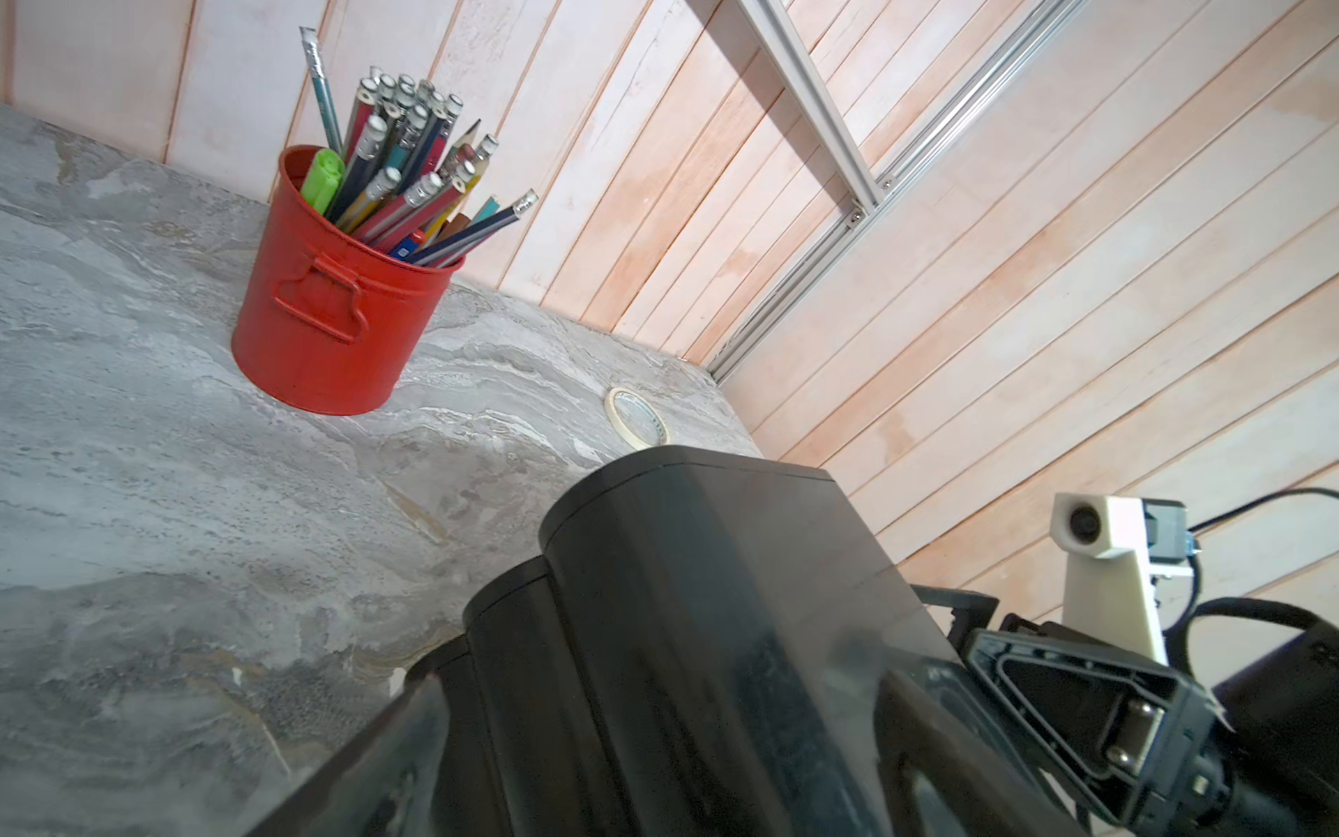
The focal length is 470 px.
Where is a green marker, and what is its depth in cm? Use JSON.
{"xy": [328, 167], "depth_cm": 21.4}
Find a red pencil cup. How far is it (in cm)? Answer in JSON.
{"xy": [337, 306], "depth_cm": 24.7}
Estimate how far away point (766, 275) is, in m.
0.801
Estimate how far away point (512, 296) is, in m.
0.585
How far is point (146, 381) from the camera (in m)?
0.239
